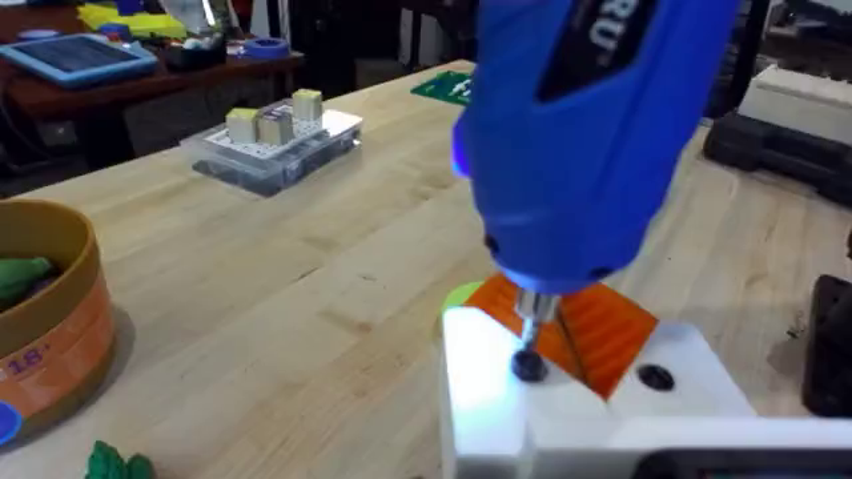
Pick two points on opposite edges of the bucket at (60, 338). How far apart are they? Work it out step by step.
True span ≈ 13.6 cm
Edges: (57, 204), (57, 422)
Span in the image = 422 - 204 = 218 px
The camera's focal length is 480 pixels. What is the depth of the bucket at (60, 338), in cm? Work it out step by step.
Distance = focal length × true span / span in the image = 480 × 13.6 / 218 = 29.9 cm
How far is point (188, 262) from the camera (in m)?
0.425
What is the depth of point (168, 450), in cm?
29.1
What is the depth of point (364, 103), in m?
0.768
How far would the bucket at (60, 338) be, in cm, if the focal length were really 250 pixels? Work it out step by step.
Distance = focal length × true span / span in the image = 250 × 13.6 / 218 = 15.6 cm
